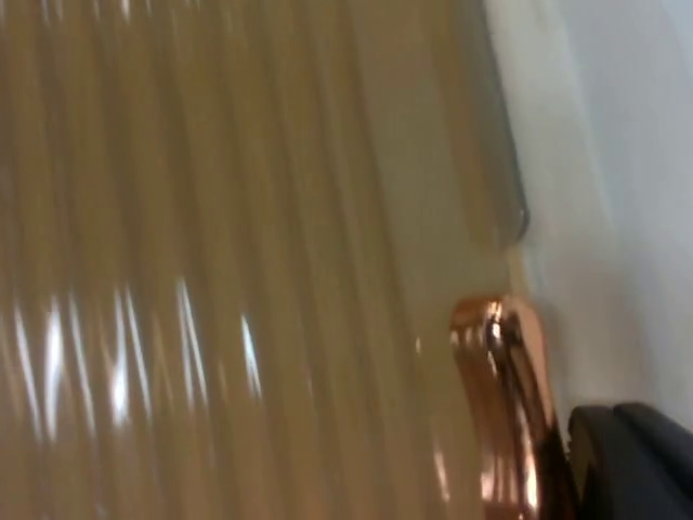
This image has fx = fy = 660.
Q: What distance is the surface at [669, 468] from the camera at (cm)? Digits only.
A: 11.6
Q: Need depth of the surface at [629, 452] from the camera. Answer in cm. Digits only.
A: 12.1
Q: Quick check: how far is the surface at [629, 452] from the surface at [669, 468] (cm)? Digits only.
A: 0.7
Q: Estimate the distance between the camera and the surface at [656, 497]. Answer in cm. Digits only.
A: 10.9
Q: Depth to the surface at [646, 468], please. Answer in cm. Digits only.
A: 11.6
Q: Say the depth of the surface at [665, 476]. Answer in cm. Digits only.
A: 11.4
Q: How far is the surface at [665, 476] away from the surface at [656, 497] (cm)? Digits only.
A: 0.6
